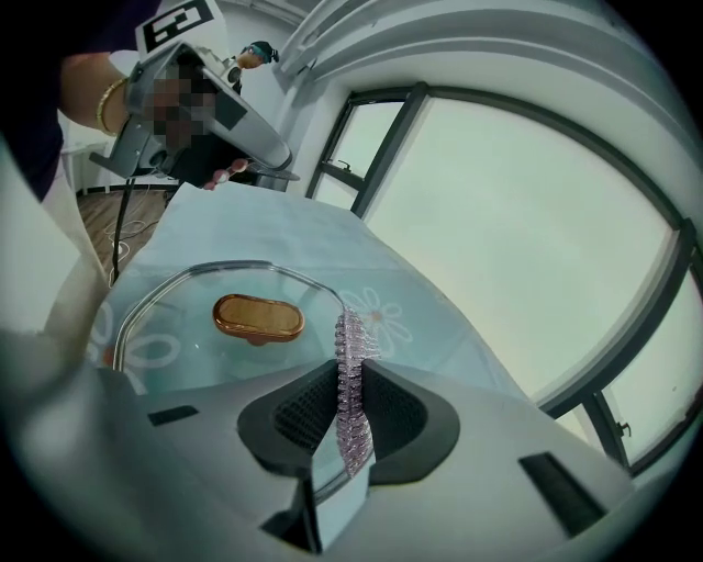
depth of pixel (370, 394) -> Approx. 0.090 meters.
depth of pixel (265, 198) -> Approx. 0.537 meters.
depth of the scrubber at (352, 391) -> Approx. 0.095 meters.
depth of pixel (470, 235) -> Approx. 0.733 meters.
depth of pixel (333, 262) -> Approx. 0.387 meters.
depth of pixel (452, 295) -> Approx. 0.822 meters.
